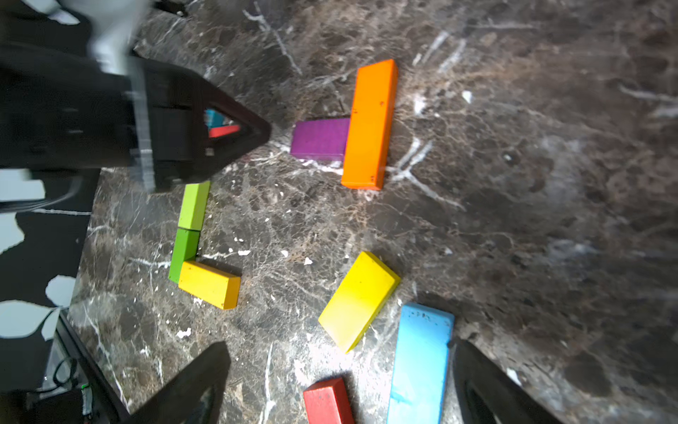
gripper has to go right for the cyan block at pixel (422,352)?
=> yep
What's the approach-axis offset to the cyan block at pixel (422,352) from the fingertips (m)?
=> 0.028
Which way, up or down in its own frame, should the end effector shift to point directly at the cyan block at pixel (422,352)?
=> down
